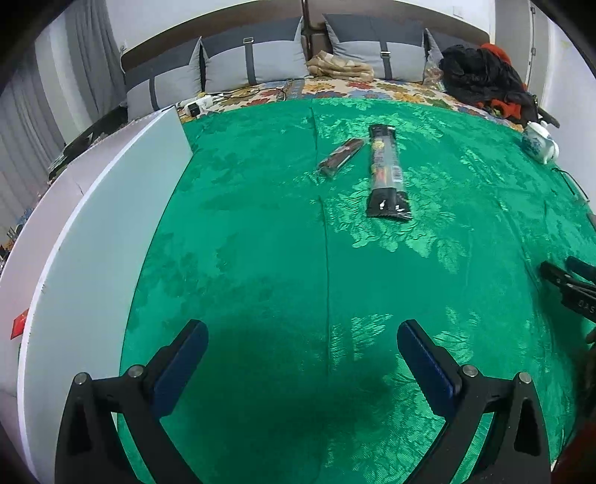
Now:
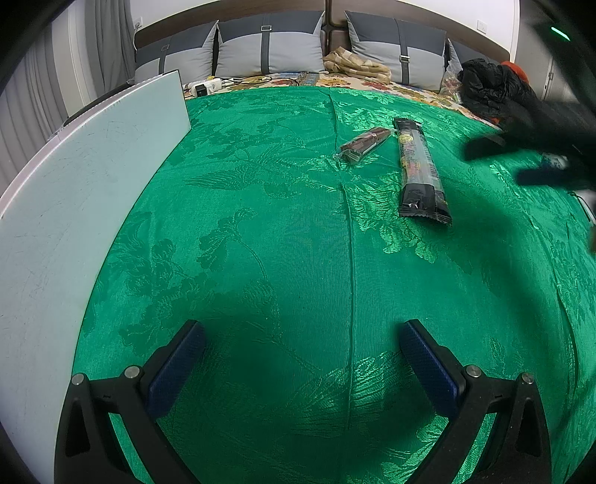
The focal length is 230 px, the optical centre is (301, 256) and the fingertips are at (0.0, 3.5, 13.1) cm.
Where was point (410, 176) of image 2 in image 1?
[377, 182]
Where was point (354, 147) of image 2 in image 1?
[328, 164]
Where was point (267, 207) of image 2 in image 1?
[262, 222]
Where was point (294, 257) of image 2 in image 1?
[282, 262]
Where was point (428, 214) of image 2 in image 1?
[390, 213]
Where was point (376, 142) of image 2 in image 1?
[349, 154]
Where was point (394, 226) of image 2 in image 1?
[362, 226]
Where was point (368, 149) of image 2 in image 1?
[342, 163]
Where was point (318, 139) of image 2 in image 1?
[301, 157]
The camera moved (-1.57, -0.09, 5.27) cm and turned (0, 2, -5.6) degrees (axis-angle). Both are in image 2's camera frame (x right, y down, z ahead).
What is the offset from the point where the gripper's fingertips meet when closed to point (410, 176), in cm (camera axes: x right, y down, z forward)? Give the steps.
In image 1: (377, 182)
Lens distortion: too large to triangulate
Depth ≈ 17.7 cm
Right of the camera ≈ 9.6 cm
Down from the camera ≈ -7.0 cm
From the fingertips = (right, down, depth) - fingertips = (9.6, -7.0, 17.7) - (0.0, 3.5, 13.1) = (9.6, -10.5, 4.6) cm
Between the fingers? no
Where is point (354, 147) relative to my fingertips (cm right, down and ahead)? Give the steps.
In image 1: (328, 164)
Lens distortion: too large to triangulate
Depth ≈ 19.4 cm
Right of the camera ≈ 4.9 cm
Down from the camera ≈ -10.1 cm
From the fingertips = (right, down, depth) - fingertips = (4.9, -10.1, 19.4) - (0.0, 3.5, 13.1) = (4.9, -13.6, 6.3) cm
Between the fingers? no
